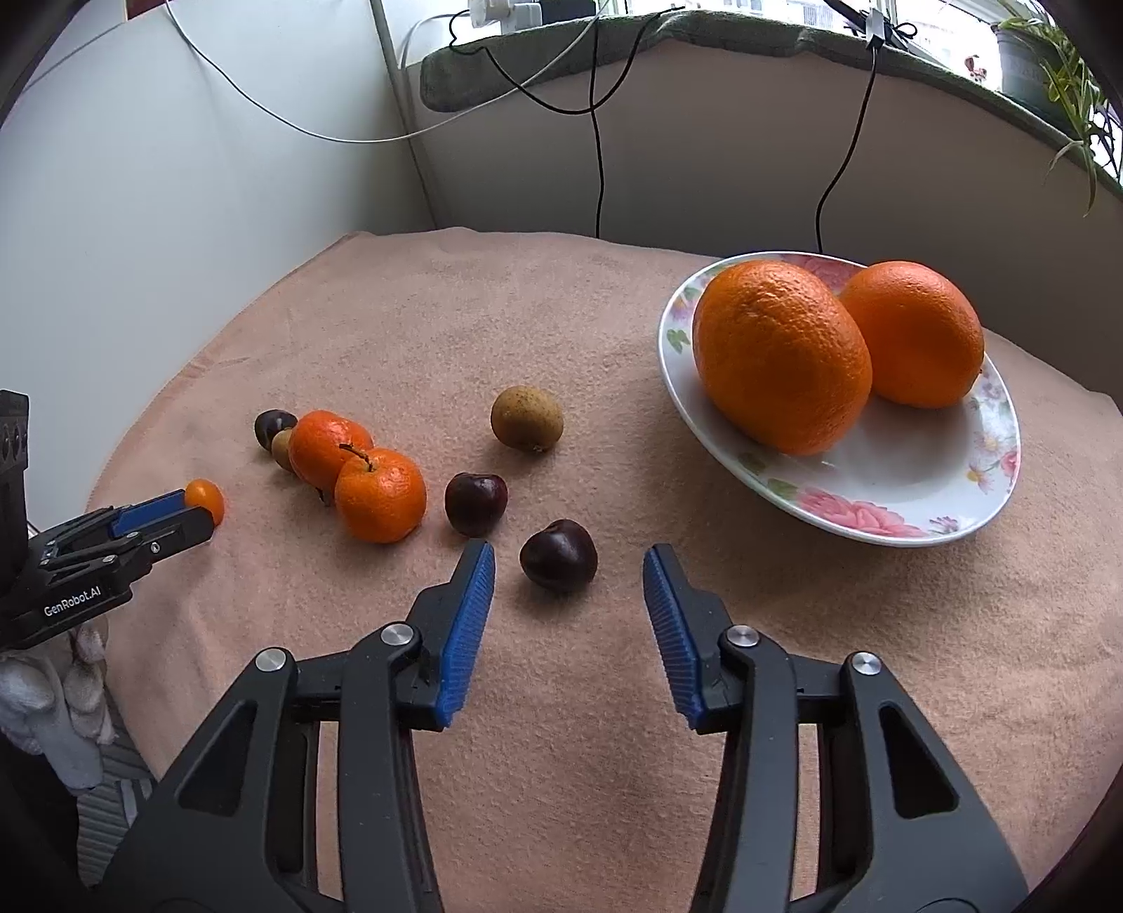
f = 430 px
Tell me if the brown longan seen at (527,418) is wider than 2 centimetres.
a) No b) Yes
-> b
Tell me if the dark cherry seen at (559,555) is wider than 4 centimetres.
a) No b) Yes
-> a
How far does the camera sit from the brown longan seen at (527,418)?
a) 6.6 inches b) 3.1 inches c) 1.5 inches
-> a
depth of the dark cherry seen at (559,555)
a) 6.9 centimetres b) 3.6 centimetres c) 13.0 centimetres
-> c
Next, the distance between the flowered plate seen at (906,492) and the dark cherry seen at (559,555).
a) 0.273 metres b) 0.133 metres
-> b
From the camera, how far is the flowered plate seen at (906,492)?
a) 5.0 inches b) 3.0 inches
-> a
